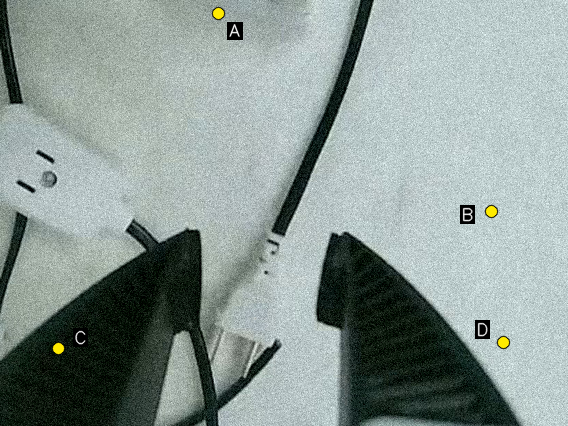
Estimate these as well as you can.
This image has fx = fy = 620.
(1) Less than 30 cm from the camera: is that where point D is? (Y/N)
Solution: Y
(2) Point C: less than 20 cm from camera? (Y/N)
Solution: Y
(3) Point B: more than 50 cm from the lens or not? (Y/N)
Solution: N
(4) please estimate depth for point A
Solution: 21.7 cm
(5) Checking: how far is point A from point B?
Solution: 12.3 cm
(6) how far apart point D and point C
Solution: 19.0 cm
